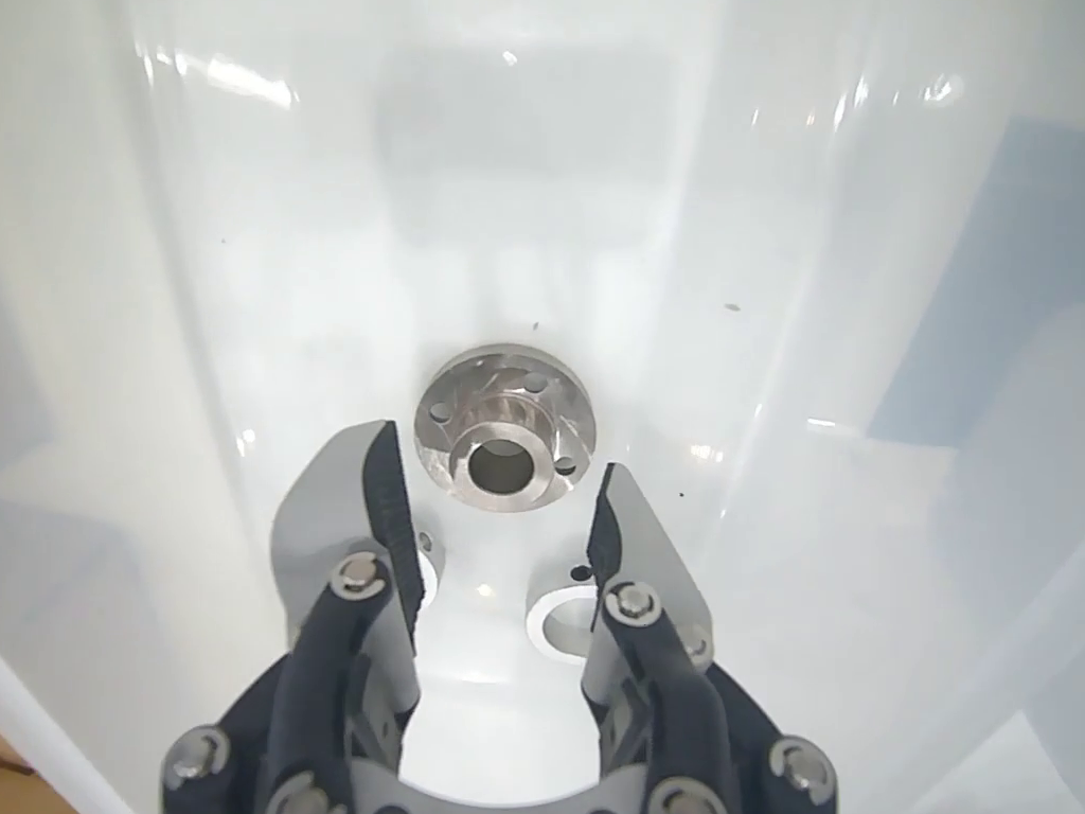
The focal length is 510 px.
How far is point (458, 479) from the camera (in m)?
0.15
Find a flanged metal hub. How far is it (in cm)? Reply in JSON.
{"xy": [504, 432], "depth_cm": 13.7}
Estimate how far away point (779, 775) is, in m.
0.07
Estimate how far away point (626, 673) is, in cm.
8.0
